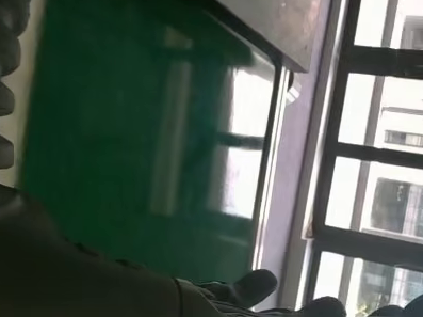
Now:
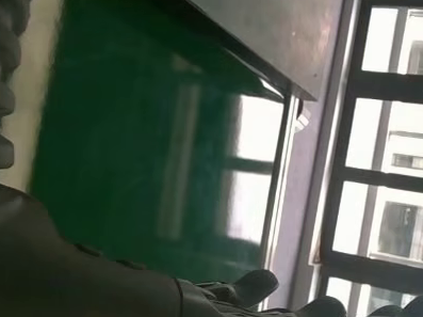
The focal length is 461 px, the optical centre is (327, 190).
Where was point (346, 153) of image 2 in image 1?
[339, 128]
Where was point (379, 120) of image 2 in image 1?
[372, 95]
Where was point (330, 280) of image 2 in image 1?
[323, 254]
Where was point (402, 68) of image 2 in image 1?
[395, 43]
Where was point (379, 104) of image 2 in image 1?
[372, 79]
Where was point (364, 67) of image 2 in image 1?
[357, 42]
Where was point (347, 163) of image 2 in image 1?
[340, 139]
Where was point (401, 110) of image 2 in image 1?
[393, 86]
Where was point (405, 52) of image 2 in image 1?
[398, 27]
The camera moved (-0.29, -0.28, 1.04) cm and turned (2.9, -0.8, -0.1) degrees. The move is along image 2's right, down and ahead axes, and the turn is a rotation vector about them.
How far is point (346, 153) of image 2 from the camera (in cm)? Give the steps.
Match in image 1: (339, 128)
Lens distortion: small
With the camera's turn undone = (339, 128) rotated by (-2.9, 0.8, 0.1) degrees = (345, 152)
Shift in x = 345 - 346 = -1 px, too small to triangulate
Estimated depth ≈ 274.3 cm
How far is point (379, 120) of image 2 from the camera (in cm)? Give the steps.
Match in image 1: (372, 95)
Lens distortion: small
With the camera's turn undone = (372, 95) rotated by (-2.9, 0.8, 0.1) degrees = (378, 119)
Shift in x = 378 - 379 = -1 px, too small to triangulate
Estimated depth ≈ 272.9 cm
